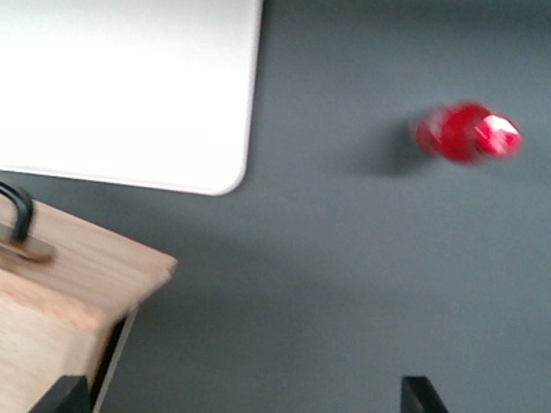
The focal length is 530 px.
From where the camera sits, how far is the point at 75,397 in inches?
5.14

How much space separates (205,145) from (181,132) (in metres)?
0.030

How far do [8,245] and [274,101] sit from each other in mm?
322

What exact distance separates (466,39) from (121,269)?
40.8 centimetres

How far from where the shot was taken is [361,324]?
0.586 meters

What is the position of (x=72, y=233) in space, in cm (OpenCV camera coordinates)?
(-15.0, 2.0, 39.0)

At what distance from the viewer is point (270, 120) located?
561 mm

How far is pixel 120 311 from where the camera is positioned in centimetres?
30.7

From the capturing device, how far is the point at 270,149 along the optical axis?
56.5cm

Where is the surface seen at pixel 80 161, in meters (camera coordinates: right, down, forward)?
(-0.213, -0.049, 0.577)

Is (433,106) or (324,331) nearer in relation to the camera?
(433,106)

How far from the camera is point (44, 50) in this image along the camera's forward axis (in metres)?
0.563

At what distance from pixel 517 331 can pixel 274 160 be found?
32.3cm

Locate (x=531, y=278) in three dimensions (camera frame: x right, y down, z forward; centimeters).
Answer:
(27.4, 7.8, 56.9)

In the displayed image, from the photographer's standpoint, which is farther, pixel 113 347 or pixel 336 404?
pixel 336 404

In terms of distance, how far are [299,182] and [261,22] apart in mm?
171

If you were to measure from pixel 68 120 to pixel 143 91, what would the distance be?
0.090 meters

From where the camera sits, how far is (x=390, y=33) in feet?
1.777

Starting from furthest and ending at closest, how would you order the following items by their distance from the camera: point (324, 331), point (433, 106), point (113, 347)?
point (324, 331), point (433, 106), point (113, 347)

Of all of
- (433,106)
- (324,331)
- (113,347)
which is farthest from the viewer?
(324,331)

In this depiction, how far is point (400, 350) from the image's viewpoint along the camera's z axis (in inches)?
23.14

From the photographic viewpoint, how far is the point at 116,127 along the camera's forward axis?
0.570 m

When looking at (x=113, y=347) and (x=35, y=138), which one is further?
(x=35, y=138)
